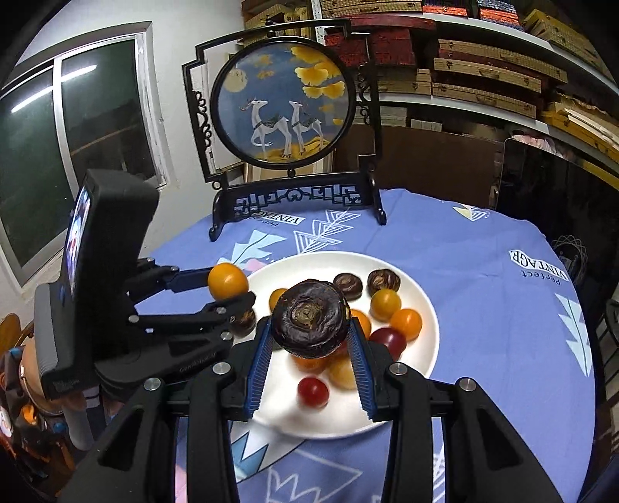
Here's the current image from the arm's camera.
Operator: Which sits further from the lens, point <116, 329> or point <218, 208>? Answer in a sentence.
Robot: Depth comparison of point <218, 208> and point <116, 329>: the farther is point <218, 208>.
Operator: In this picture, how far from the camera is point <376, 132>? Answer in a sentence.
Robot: From the viewpoint of this photo, point <376, 132> is 434 mm away.
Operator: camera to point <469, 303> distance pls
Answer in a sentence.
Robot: Point <469, 303> is at a depth of 276 mm.
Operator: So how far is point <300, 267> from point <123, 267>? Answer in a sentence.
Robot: The actual distance between point <300, 267> and point <123, 267> is close to 278 mm.
